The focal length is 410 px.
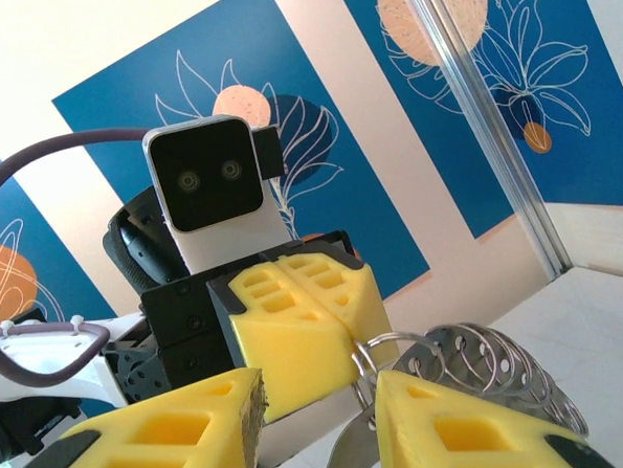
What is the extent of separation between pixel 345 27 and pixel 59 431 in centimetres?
73.1

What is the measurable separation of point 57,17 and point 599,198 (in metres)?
0.926

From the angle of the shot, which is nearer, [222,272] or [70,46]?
[222,272]

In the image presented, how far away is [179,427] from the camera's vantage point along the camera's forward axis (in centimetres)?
7.2

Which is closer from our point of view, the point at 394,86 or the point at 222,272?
the point at 222,272

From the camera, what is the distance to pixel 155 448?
0.196 feet

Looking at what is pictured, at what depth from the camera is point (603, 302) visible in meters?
0.649

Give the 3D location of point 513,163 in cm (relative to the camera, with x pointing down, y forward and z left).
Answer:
(-13.4, 78.3, -38.7)

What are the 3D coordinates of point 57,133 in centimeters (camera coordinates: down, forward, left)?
(-16.9, 69.0, 42.7)

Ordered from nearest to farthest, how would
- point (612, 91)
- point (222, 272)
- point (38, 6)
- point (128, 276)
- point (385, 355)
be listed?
point (385, 355) → point (222, 272) → point (128, 276) → point (612, 91) → point (38, 6)

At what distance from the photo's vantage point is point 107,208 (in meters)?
0.712

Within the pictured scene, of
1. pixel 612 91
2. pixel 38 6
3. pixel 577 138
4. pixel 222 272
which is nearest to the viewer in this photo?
pixel 222 272

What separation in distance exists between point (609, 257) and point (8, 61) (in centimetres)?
106.0

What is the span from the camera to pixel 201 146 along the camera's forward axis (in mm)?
168

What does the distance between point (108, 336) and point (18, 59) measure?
59.5 cm

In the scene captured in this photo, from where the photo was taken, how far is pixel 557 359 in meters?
0.594

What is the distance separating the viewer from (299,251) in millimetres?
171

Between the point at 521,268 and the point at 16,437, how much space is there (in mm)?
848

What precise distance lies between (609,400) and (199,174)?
56.8 centimetres

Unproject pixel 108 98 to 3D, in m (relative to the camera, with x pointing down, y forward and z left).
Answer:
(-0.228, 0.696, 0.343)

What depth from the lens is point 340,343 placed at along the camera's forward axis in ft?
0.356

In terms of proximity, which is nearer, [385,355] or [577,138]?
[385,355]

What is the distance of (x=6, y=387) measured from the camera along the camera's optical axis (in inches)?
13.68
